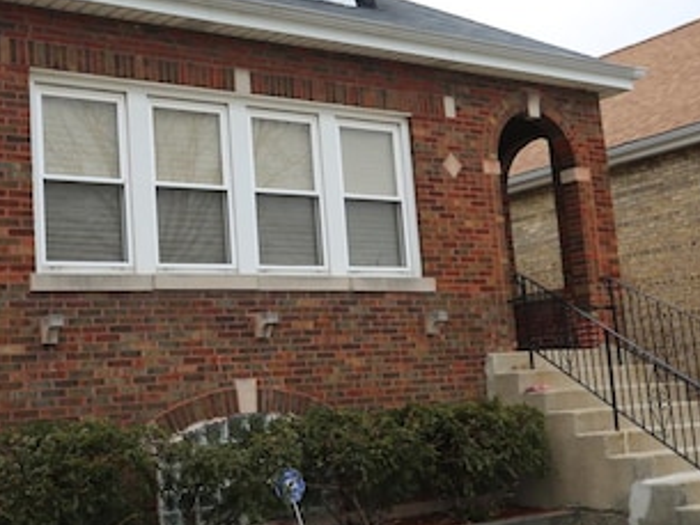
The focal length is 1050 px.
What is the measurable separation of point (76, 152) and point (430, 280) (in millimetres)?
3723

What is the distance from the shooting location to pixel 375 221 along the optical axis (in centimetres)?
1023

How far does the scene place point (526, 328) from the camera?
12.1 metres

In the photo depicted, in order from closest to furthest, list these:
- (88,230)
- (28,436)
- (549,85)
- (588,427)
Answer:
1. (28,436)
2. (88,230)
3. (588,427)
4. (549,85)

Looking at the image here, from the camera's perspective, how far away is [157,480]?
25.1 feet

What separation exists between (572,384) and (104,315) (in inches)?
192

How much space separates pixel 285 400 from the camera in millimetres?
9090

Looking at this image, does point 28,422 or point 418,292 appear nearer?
point 28,422

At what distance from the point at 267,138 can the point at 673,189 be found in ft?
27.1

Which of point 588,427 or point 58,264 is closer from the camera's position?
point 58,264

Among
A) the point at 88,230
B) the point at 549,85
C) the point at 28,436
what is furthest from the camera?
the point at 549,85

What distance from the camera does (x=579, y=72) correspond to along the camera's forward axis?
1173cm

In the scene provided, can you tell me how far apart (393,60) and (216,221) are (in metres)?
2.66

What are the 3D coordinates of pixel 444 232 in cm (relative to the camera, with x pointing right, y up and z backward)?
(93, 30, -1058)

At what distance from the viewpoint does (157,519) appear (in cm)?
772

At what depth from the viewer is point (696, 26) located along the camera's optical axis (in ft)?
63.6

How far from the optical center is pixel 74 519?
22.4 feet

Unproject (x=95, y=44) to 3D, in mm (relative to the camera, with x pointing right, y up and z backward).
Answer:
(-2091, 1790, -8466)

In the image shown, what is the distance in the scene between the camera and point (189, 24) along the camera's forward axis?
29.2 ft

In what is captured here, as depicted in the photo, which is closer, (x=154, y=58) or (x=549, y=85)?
(x=154, y=58)

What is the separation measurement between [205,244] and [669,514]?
4447 mm

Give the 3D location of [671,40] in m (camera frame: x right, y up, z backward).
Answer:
(5.79, 4.04, -19.47)

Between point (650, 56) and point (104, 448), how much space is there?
15026 mm
